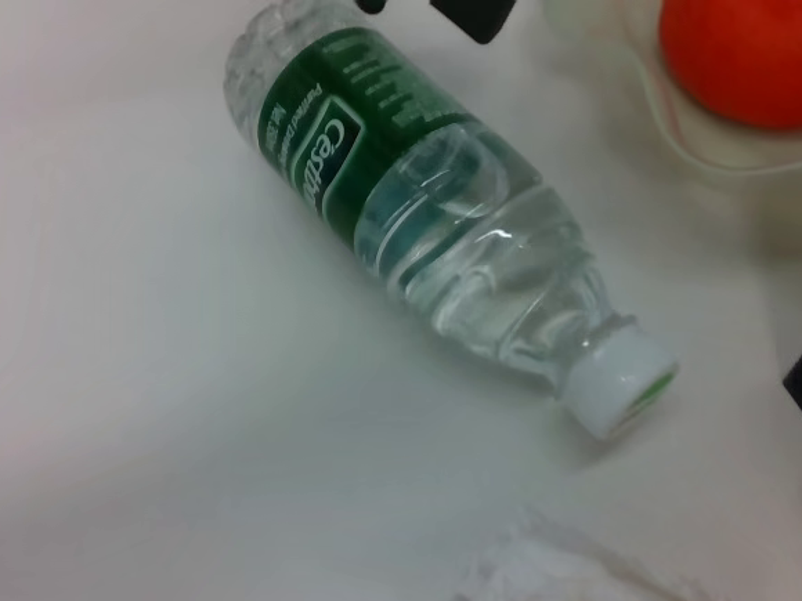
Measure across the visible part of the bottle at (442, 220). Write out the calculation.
Actual size ≈ 5.7 cm
Edge pixels: (380, 283), (514, 149)
Size in pixels = √((514 − 380)² + (283 − 149)²) = 190 px
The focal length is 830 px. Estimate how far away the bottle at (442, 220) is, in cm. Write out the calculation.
Depth = focal length × actual size / size in pixels = 830 × 5.7 / 190 = 24.9 cm
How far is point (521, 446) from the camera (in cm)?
26.1
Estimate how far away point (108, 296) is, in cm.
29.1
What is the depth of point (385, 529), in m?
0.249
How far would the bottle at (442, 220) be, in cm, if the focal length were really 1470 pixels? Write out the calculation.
Depth = focal length × actual size / size in pixels = 1470 × 5.7 / 190 = 44.1 cm
